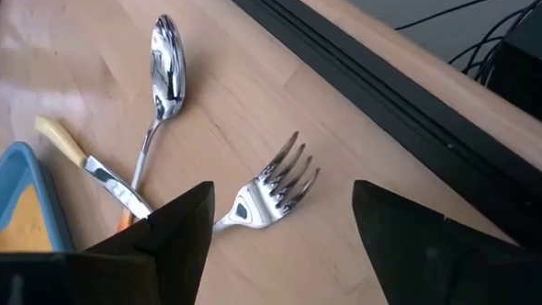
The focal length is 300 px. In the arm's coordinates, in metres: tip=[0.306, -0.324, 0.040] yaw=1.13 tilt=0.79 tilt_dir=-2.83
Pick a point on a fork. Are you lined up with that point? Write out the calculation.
Fork: pixel (275, 190)
Spot straight below the gripper: (321, 192)
Offset right in the picture ≈ -0.024 m
Offset up in the picture ≈ 0.001 m
Picture right, in the arm's axes = (cos(yaw), sin(yaw)) = (cos(1.13), sin(1.13)) = (0.427, 0.904)
Picture up, in the arm's axes = (-sin(yaw), cos(yaw)) = (-0.904, 0.427)
Move = offset right × picture right + offset up × picture up = -0.024 × (0.427, 0.904) + 0.001 × (-0.904, 0.427) = (-0.011, -0.021) m
Goal = tip + move = (0.306, -0.324) + (-0.011, -0.021) = (0.295, -0.345) m
Length of the move = √((-0.011)² + (-0.021)²) = 0.024 m
Lined up (within 0.02 m)? 0.024 ≥ 0.02, so no
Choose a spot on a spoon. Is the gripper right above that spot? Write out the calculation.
Spoon: pixel (165, 52)
Spot straight below the gripper: (321, 192)
Offset right in the picture ≈ -0.084 m
Offset up in the picture ≈ 0.083 m
Picture right, in the arm's axes = (cos(yaw), sin(yaw)) = (cos(1.13), sin(1.13)) = (0.427, 0.904)
Picture up, in the arm's axes = (-sin(yaw), cos(yaw)) = (-0.904, 0.427)
Move = offset right × picture right + offset up × picture up = -0.084 × (0.427, 0.904) + 0.083 × (-0.904, 0.427) = (-0.111, -0.040) m
Goal = tip + move = (0.306, -0.324) + (-0.111, -0.040) = (0.195, -0.364) m
Length of the move = √((-0.111)² + (-0.040)²) = 0.118 m
Lined up (within 0.02 m)? 0.118 ≥ 0.02, so no
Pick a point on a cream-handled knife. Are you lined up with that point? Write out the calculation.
Cream-handled knife: pixel (74, 149)
Spot straight below the gripper: (321, 192)
Offset right in the picture ≈ -0.228 m
Offset up in the picture ≈ 0.041 m
Picture right, in the arm's axes = (cos(yaw), sin(yaw)) = (cos(1.13), sin(1.13)) = (0.427, 0.904)
Picture up, in the arm's axes = (-sin(yaw), cos(yaw)) = (-0.904, 0.427)
Move = offset right × picture right + offset up × picture up = -0.228 × (0.427, 0.904) + 0.041 × (-0.904, 0.427) = (-0.134, -0.189) m
Goal = tip + move = (0.306, -0.324) + (-0.134, -0.189) = (0.172, -0.513) m
Length of the move = √((-0.134)² + (-0.189)²) = 0.232 m
Lined up (within 0.02 m)? 0.232 ≥ 0.02, so no
